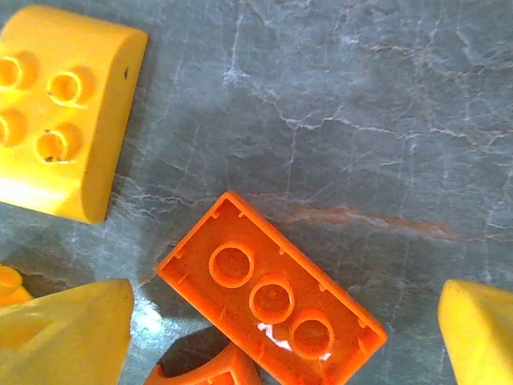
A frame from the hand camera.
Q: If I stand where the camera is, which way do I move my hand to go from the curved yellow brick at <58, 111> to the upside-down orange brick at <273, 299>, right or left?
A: right
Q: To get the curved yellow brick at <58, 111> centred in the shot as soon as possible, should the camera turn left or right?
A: left
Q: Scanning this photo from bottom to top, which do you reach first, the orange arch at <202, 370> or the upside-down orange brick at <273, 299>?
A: the orange arch
